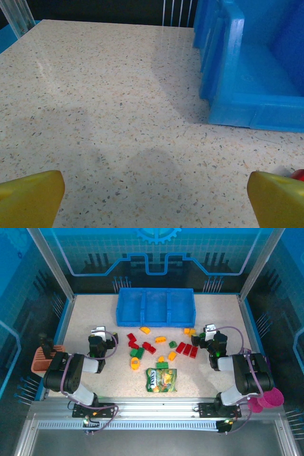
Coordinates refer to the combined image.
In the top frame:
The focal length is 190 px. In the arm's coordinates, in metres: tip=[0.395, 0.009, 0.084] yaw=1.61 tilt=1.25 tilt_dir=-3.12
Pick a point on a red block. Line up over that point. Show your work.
Red block: pixel (298, 174)
Spot straight below the gripper: (149, 221)
Offset right in the image ≈ 0.129 m
Offset up in the image ≈ 0.035 m
Image right, in the arm's axes = (cos(yaw), sin(yaw)) = (cos(1.61), sin(1.61)) = (-0.039, 0.999)
Image up, in the arm's axes = (-sin(yaw), cos(yaw)) = (-0.999, -0.039)
Move = offset right * image right + offset up * image up = 0.129 * (-0.039, 0.999) + 0.035 * (-0.999, -0.039) = (-0.040, 0.128) m
New position = tip + move = (0.395, 0.009) + (-0.040, 0.128) = (0.355, 0.137) m
Length of the move = sqrt((-0.040)^2 + 0.128^2) = 0.134 m
Lined up before moving (within 0.02 m)? 0.134 >= 0.02, so no
